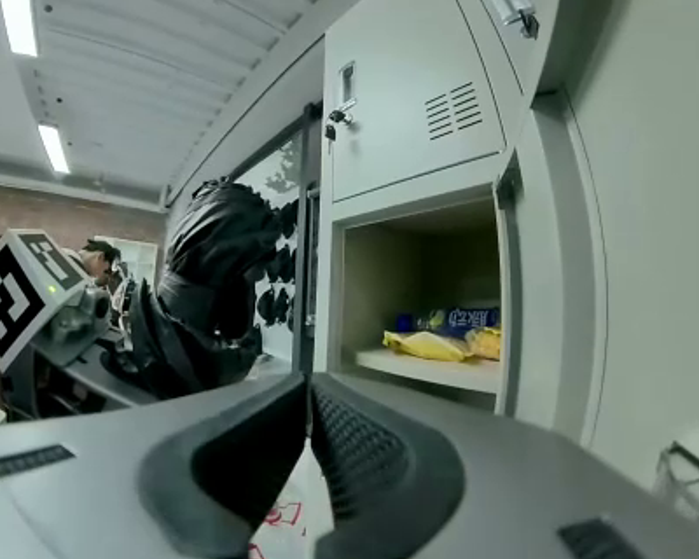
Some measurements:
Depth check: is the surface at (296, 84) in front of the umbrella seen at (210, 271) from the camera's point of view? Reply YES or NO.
NO
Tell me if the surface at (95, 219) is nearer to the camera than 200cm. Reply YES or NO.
NO
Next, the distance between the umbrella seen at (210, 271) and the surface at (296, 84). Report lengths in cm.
about 187.6cm
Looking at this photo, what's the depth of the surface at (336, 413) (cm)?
about 9.5cm
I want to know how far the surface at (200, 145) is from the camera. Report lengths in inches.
about 96.8in
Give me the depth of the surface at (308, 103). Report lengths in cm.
about 166.4cm
